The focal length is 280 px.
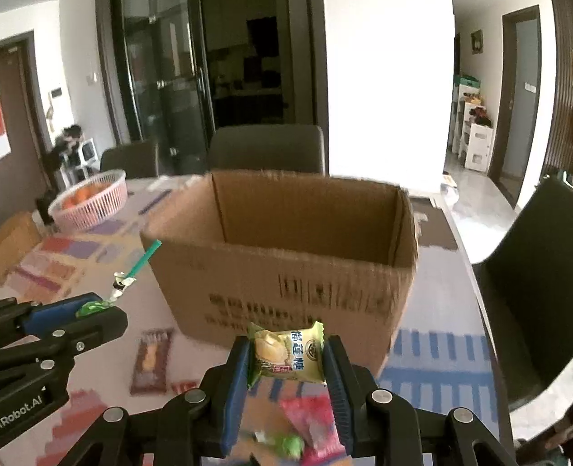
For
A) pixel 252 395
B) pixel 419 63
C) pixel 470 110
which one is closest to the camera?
pixel 252 395

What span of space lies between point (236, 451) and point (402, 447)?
0.221 m

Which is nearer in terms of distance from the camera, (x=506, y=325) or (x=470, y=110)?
(x=506, y=325)

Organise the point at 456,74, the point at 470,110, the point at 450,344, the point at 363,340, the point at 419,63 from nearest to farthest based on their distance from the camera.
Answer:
the point at 363,340
the point at 450,344
the point at 419,63
the point at 470,110
the point at 456,74

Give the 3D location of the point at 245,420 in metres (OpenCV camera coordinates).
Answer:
(-0.040, 0.178, 0.221)

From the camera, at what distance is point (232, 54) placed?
9.587ft

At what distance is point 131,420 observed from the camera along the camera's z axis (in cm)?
5.7

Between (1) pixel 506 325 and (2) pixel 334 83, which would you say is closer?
(1) pixel 506 325

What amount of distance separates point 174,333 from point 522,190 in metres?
2.885

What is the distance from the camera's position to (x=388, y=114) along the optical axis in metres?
1.212

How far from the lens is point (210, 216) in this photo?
1.150 ft

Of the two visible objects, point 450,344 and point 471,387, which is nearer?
point 471,387

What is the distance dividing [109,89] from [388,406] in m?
2.268

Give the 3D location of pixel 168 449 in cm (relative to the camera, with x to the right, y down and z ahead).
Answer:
(-2.8, 4.9, 4.6)

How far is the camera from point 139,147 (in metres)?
0.884

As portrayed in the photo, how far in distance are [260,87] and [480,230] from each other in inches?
110.83

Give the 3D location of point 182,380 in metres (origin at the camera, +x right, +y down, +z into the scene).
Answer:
(-0.116, 0.158, 0.260)

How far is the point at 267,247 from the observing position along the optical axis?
0.377m

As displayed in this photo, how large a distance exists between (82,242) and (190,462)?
0.683 m

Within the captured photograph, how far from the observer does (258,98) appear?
121.83 inches

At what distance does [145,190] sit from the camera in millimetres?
752

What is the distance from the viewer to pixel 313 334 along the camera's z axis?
115 mm

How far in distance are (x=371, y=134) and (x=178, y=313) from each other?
4.222ft
